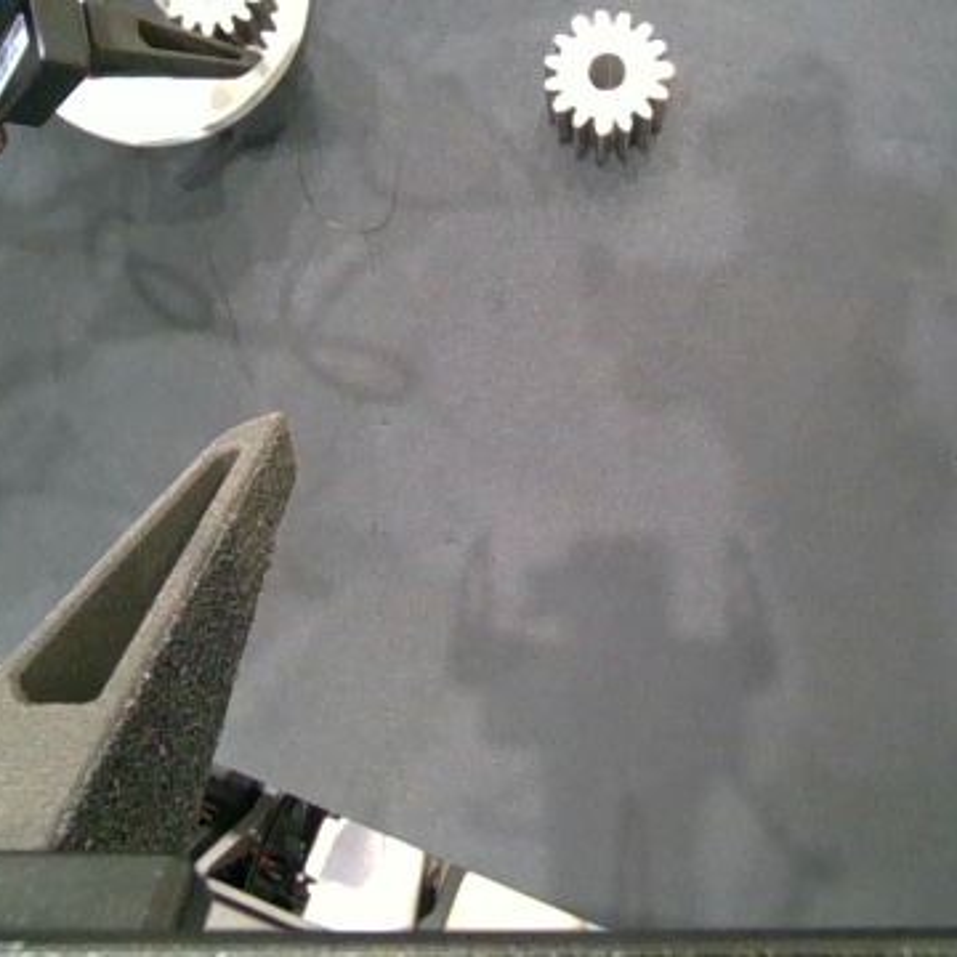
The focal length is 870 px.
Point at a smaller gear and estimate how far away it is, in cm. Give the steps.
Pixel: (607, 67)
Edges: (548, 75), (668, 99)
Apparent size = √((668 - 548)² + (99 - 75)²) = 122 px
Physical size ≈ 4.8 cm
Depth = focal length × physical size / apparent size = 870 × 4.8 / 122 = 34.2 cm
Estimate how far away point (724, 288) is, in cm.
35.9
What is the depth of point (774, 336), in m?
0.356
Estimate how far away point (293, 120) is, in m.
0.375
